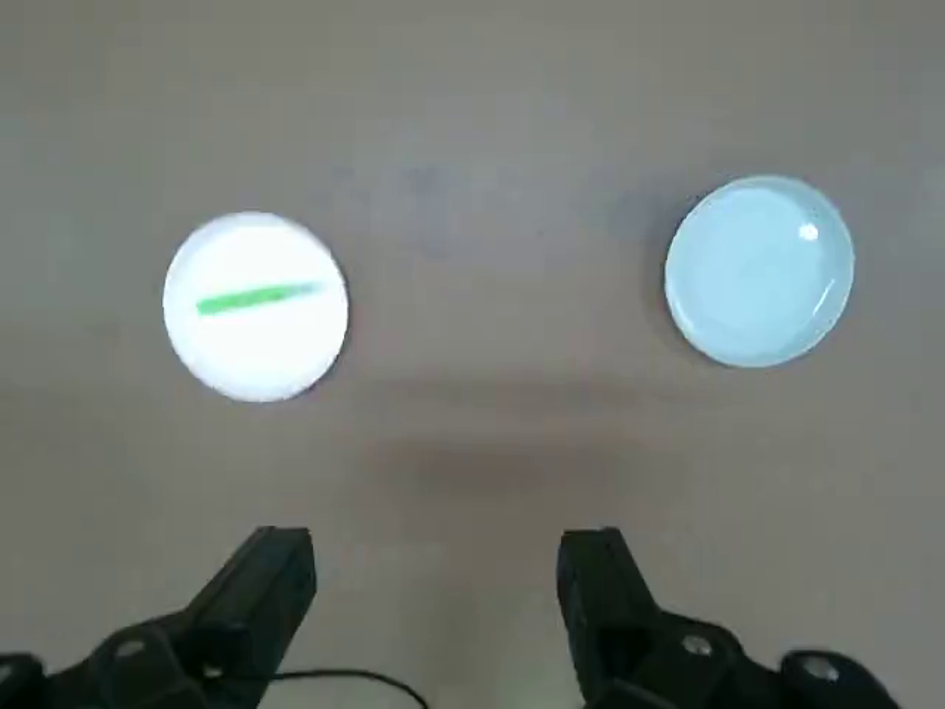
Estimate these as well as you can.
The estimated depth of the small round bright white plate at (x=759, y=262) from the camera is 56.4 centimetres.
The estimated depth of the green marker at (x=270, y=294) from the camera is 57.7 centimetres.
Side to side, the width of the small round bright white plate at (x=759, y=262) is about 18.6 centimetres.
